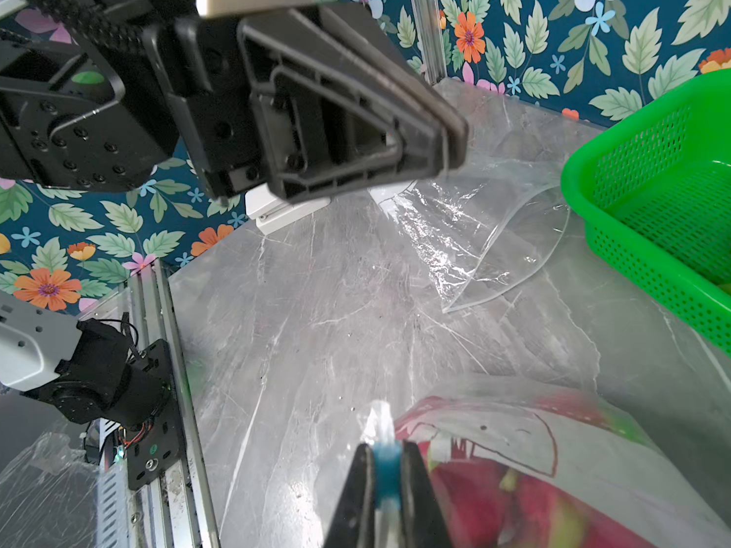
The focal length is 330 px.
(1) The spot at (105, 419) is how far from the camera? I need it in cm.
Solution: 42.6 cm
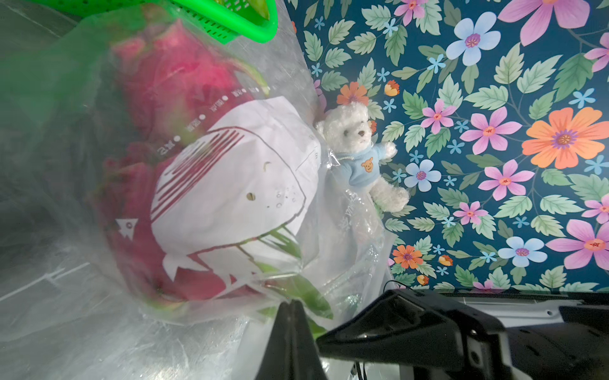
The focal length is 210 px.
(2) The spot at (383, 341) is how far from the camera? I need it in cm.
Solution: 11.0 cm
